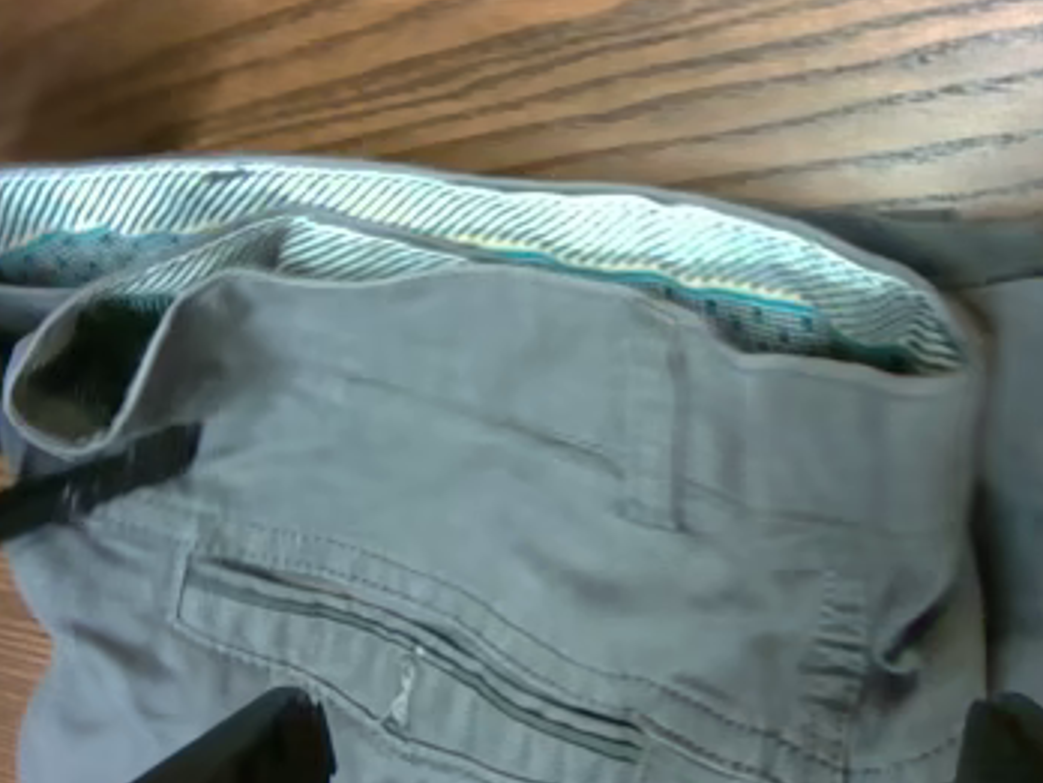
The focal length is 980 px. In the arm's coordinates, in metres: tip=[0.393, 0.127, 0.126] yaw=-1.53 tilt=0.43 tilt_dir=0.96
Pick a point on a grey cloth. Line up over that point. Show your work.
Grey cloth: pixel (594, 538)
Going straight down, the gripper lands at: (837, 457)
Error right in the image ~ -0.057 m
Error up in the image ~ -0.027 m
Image right, in the arm's axes = (cos(yaw), sin(yaw)) = (cos(-1.53), sin(-1.53)) = (0.041, -0.999)
Image up, in the arm's axes = (-sin(yaw), cos(yaw)) = (0.999, 0.041)
Move = error right * image right + error up * image up = -0.057 * (0.041, -0.999) + (-0.027) * (0.999, 0.041) = (-0.029, 0.056) m
Target = tip + move = (0.393, 0.127) + (-0.029, 0.056) = (0.364, 0.183) m
Distance to move = sqrt((-0.029)**2 + 0.056**2) = 0.063 m
Lined up already (within 0.02 m)? 0.063 >= 0.02, so no
